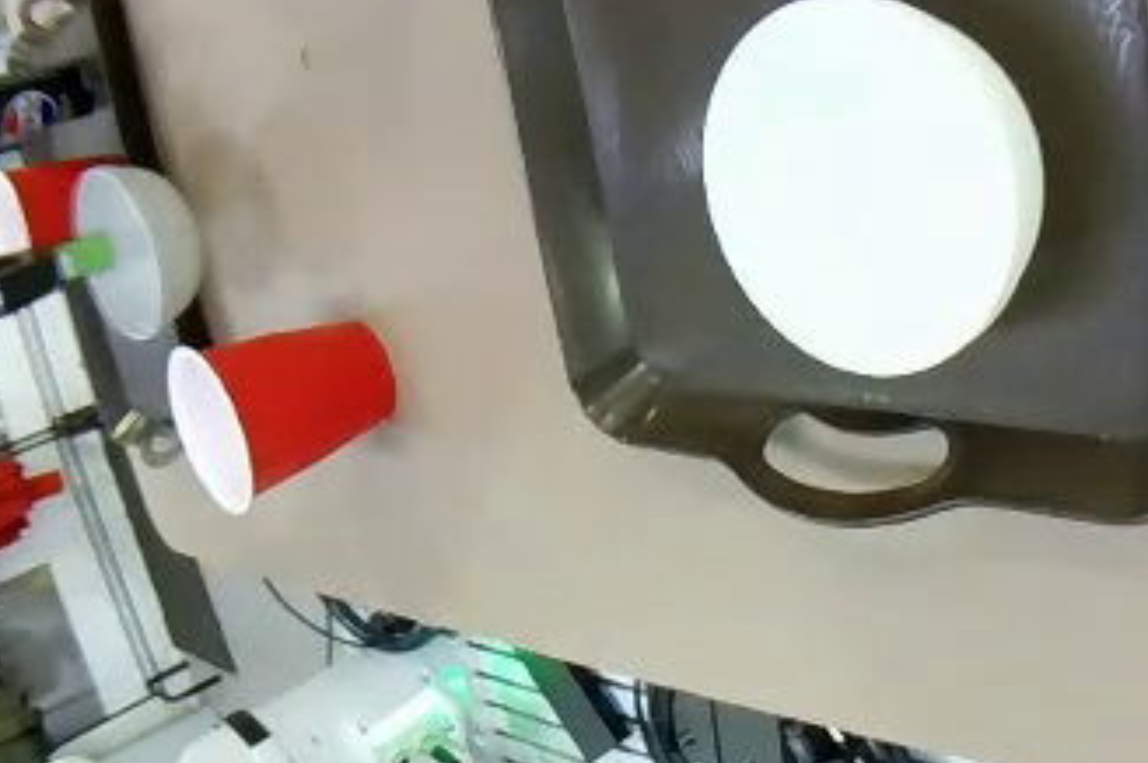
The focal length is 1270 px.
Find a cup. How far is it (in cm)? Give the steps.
Position in the image: (264, 407)
Endpoints: (273, 333), (295, 475)
Span in the image = sqrt((295 - 273)**2 + (475 - 333)**2) = 144 px
Physical span ~ 8.1 cm
Distance = focal length * physical span / span in the image = 1270 * 8.1 / 144 = 71.4 cm
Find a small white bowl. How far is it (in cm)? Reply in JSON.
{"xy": [124, 201], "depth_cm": 74.3}
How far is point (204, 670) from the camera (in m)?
4.935
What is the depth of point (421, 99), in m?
0.598
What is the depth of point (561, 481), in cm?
62.9
